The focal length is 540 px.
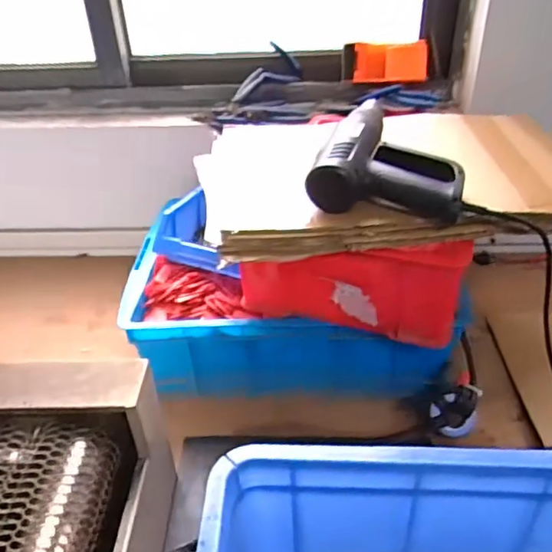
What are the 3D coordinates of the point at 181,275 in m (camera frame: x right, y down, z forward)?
(-0.153, -0.001, 0.880)

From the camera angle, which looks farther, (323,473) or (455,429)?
(455,429)

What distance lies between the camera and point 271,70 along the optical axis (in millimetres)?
1068

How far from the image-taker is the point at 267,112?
1037 mm

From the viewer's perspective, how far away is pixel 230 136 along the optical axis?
84.6 cm

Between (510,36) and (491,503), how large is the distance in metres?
0.810

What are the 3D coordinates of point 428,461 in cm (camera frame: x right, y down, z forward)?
(13.9, 16.9, 49.5)

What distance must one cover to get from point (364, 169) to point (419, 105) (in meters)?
0.421

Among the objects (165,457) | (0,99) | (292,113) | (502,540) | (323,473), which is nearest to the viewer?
(323,473)

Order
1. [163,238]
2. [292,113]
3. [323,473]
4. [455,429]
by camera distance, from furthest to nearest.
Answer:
[292,113] → [163,238] → [455,429] → [323,473]

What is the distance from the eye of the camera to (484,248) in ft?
3.851

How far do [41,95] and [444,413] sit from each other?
99.5cm

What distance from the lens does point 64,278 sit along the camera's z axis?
3.882ft

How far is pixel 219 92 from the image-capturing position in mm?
1088

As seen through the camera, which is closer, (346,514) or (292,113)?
(346,514)

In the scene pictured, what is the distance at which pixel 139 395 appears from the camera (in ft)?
1.953

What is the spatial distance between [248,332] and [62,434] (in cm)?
29.2

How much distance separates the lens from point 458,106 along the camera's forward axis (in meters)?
1.043

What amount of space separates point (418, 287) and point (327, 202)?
15.0cm

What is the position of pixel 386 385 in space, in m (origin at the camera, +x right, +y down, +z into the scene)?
(0.164, 0.161, 0.805)

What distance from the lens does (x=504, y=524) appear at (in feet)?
1.782

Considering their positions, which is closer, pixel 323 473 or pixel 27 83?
pixel 323 473

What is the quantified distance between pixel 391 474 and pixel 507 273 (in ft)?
2.500
